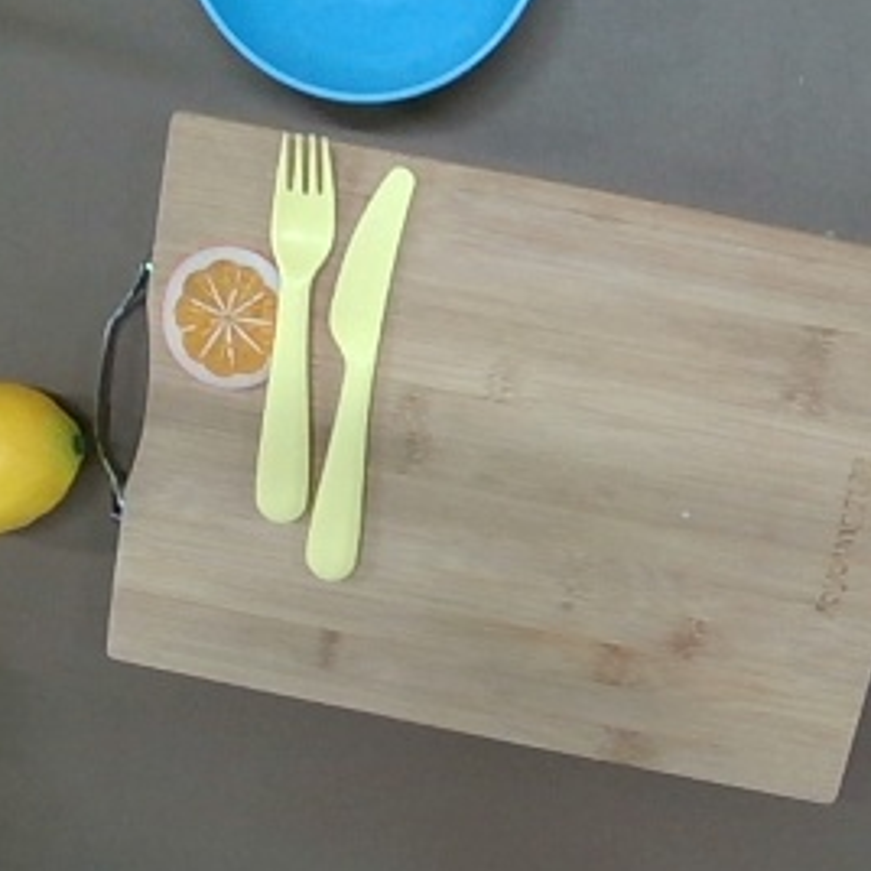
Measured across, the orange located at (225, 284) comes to 5 centimetres.
